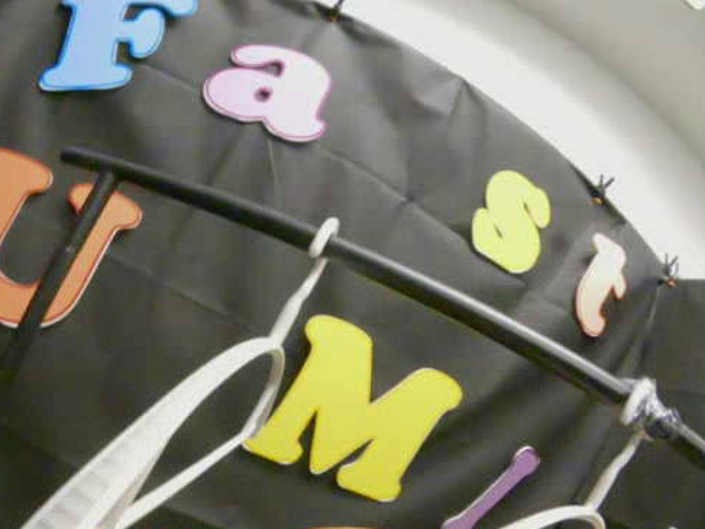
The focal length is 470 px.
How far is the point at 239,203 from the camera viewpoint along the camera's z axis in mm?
275

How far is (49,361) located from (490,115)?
3.303 feet

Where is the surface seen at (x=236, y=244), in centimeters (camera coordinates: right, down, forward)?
(-17.4, -3.6, 69.2)

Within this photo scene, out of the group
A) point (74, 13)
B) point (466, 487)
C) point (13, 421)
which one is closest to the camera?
point (13, 421)

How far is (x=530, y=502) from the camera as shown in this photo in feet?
2.720

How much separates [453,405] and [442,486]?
0.194 m

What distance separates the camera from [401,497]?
755mm

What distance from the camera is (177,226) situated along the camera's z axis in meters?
0.661

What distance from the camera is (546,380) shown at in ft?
2.959

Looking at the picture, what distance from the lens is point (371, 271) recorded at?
26.3cm

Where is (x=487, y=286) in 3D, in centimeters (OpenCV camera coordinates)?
(26.0, 3.5, 86.2)

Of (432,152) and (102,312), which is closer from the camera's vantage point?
(102,312)

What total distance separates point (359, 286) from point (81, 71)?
622 mm

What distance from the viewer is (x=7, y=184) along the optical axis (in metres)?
0.554

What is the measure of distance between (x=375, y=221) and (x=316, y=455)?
447mm

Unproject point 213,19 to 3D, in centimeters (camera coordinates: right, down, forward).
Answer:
(-20.1, -54.2, 75.4)

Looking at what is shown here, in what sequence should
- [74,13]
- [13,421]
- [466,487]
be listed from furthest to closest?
[466,487], [74,13], [13,421]

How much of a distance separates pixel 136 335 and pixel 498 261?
672 mm

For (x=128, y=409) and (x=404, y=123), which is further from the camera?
(x=404, y=123)

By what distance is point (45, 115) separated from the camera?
61.3 centimetres

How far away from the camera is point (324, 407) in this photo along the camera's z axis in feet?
2.283

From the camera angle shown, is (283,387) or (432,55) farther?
(432,55)

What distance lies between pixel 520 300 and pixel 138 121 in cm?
78.7
